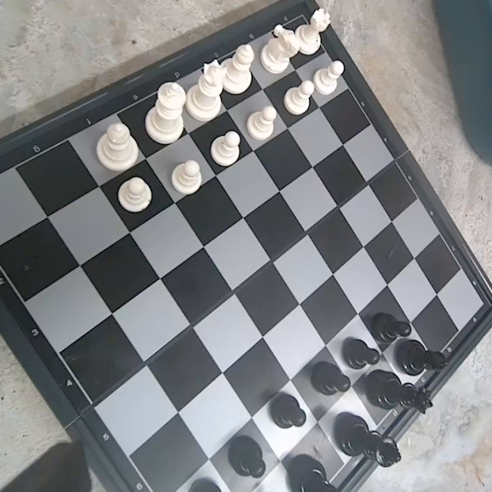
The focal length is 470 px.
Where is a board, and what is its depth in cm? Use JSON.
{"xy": [212, 273], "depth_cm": 25.5}
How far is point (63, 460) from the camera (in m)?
0.090
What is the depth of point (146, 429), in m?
0.228
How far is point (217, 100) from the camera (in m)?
0.270
